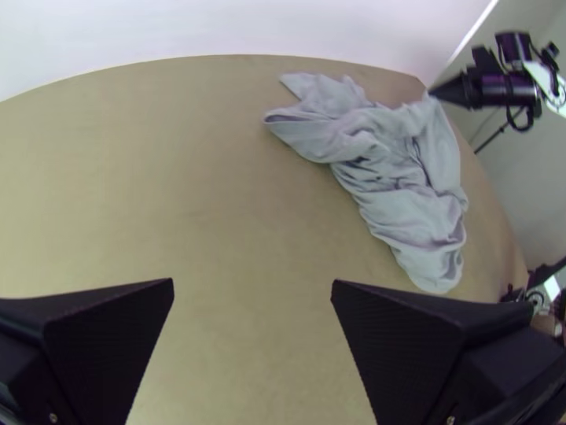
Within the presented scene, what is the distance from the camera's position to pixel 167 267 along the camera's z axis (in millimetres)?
255

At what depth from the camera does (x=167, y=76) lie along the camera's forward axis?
37.1cm

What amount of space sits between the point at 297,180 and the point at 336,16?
41.5cm

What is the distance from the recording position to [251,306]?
0.880 ft

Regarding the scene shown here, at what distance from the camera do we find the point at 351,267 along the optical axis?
1.086 ft

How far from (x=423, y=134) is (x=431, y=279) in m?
0.248

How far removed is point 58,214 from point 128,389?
0.886ft

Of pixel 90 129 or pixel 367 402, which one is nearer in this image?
pixel 367 402

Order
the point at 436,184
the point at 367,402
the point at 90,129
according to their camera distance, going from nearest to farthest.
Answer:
the point at 367,402, the point at 90,129, the point at 436,184

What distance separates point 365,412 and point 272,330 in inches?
6.50

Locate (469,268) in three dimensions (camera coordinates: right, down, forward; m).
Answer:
(0.362, 0.104, 0.424)

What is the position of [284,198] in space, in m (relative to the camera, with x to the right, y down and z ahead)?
(0.003, -0.017, 0.341)

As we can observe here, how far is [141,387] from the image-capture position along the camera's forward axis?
19.2 centimetres

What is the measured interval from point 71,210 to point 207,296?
183mm

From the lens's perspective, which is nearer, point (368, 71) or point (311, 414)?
point (311, 414)

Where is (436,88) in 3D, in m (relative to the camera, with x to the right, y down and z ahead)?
(0.253, -0.197, 0.354)

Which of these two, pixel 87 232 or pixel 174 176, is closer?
pixel 87 232

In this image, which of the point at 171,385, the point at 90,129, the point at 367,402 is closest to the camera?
the point at 171,385

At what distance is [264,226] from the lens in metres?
0.314

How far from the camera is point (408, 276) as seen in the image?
0.360 metres

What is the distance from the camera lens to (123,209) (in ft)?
0.860

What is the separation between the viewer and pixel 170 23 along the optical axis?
342mm

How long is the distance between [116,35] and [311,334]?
1.688 ft
